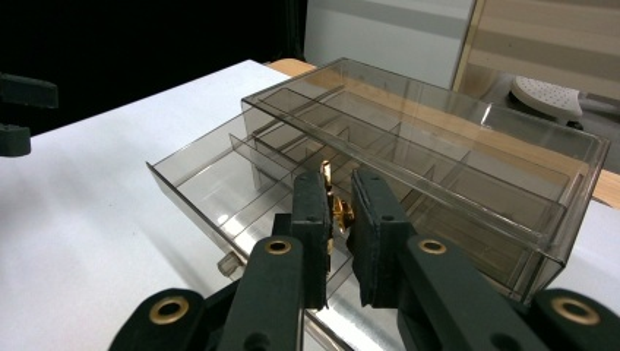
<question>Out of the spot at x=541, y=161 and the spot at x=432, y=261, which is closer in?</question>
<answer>the spot at x=432, y=261</answer>
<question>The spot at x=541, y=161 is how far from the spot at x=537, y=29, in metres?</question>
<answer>1.186 meters</answer>
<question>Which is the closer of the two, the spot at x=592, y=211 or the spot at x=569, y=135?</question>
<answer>the spot at x=569, y=135</answer>
